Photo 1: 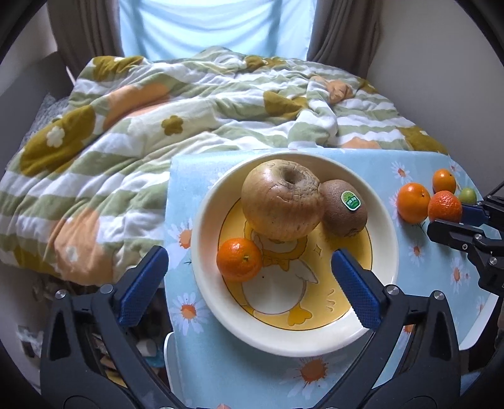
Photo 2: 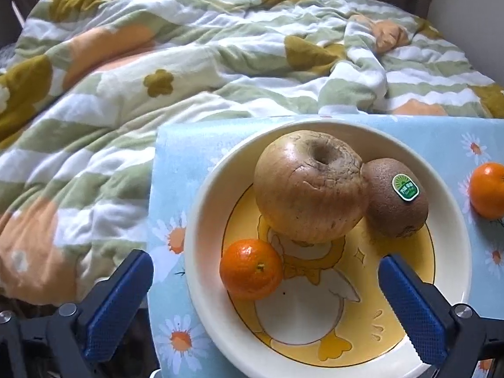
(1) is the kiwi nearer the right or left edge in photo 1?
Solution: right
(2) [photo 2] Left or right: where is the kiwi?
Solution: right
